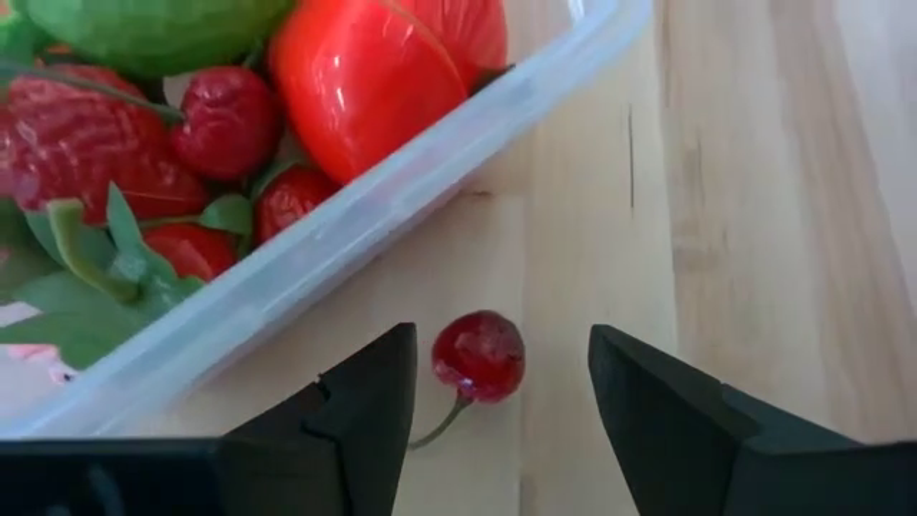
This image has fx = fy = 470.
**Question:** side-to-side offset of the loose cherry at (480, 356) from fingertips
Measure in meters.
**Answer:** 0.006 metres left

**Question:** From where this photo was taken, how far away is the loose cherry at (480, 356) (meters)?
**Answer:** 0.114 metres

